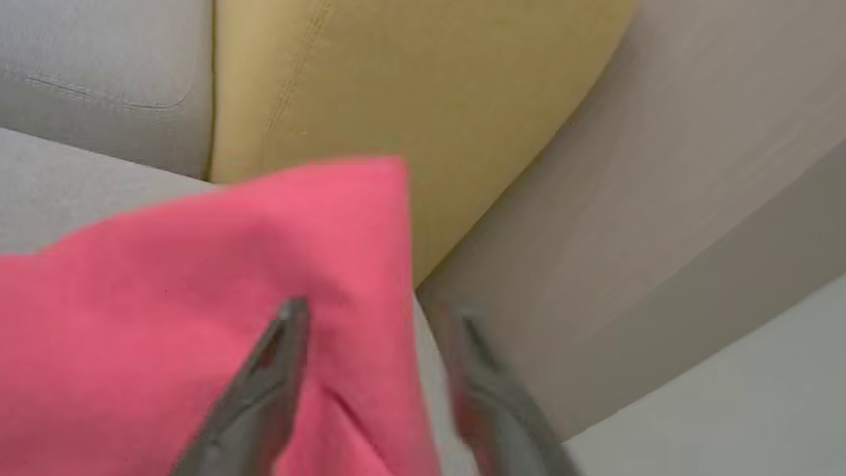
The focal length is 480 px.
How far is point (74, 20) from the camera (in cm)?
43.6
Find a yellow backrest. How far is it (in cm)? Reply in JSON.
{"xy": [407, 30], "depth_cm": 37.6}
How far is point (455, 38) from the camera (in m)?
0.385
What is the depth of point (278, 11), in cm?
40.7
